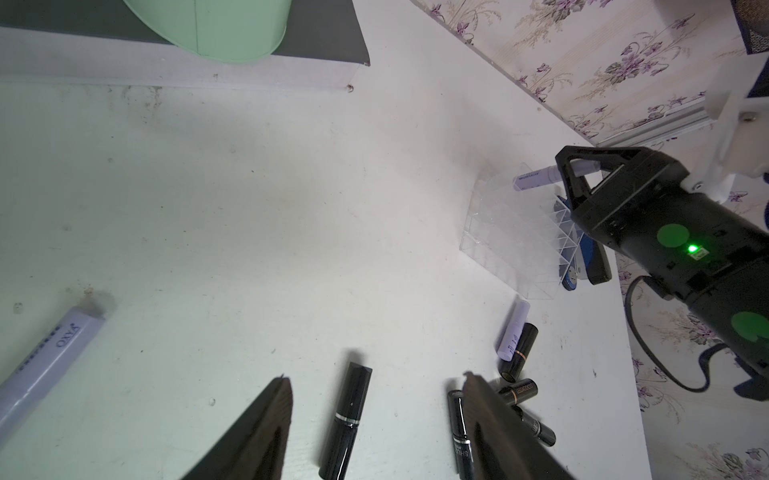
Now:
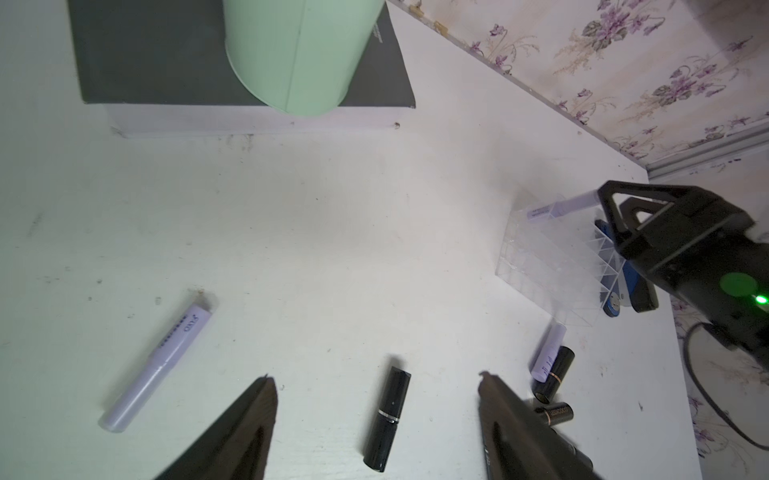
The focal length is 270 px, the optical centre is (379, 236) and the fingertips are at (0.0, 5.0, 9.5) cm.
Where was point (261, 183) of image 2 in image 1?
[176, 151]
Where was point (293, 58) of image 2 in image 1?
out of view
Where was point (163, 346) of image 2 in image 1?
[23, 370]
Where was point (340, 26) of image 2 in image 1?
out of view
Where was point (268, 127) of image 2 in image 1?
[182, 78]
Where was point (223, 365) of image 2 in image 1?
[126, 384]
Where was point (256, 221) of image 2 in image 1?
[169, 199]
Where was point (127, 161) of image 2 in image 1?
out of view
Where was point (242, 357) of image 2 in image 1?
[152, 370]
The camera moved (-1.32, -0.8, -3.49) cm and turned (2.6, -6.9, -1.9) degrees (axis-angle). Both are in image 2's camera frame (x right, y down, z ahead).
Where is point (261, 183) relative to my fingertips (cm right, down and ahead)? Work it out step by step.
Match in image 1: (176, 151)
Lens distortion: small
Without the rotation = (176, 151) rotated by (-2.6, 6.9, 1.9) degrees = (227, 165)
Disparity in x = 227 − 261 = -34 px
Pixels from centre = 227 − 379 = -152 px
Depth = (focal length × move right − pixels from centre × move ahead) ÷ disparity = (270 × (-1.32) − (-152) × (-3.49)) ÷ (-34) = (-356.4 − 530.48) ÷ (-34) = -886.88 ÷ (-34) = 26.1 cm
Right of the camera ≈ -11.4 cm
Down from the camera ≈ -4.8 cm
Offset = (right, down, depth) − fingertips = (-11.4, -4.8, 26.1) − (0.0, 5.0, 9.5) = (-11.4, -9.8, 16.6) cm
Between the fingers? no
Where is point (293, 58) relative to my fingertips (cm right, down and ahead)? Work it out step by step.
Match in image 1: out of view, so can't triangulate
Estimated depth ≈ 18.2 cm
Right of the camera ≈ -5.8 cm
Down from the camera ≈ -11.3 cm
Offset = (right, down, depth) − fingertips = (-5.8, -11.3, 18.2) − (0.0, 5.0, 9.5) = (-5.8, -16.3, 8.7) cm
Between the fingers? no
